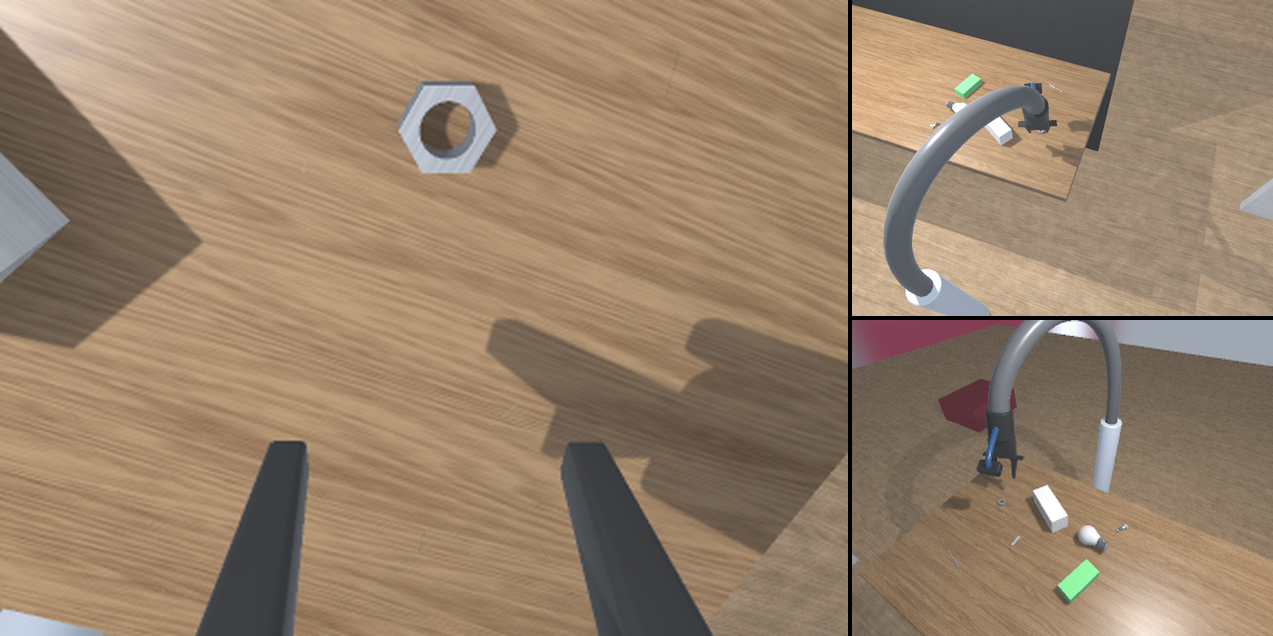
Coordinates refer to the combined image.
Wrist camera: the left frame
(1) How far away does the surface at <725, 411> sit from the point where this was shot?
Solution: Around 20.5 centimeters.
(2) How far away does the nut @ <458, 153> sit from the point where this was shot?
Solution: Around 15.9 centimeters.
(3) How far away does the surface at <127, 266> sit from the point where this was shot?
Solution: Around 17.1 centimeters.
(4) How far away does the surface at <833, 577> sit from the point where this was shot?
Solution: Around 136.6 centimeters.
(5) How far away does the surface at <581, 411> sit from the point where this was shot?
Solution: Around 20.1 centimeters.
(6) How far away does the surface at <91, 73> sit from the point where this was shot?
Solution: Around 15.1 centimeters.
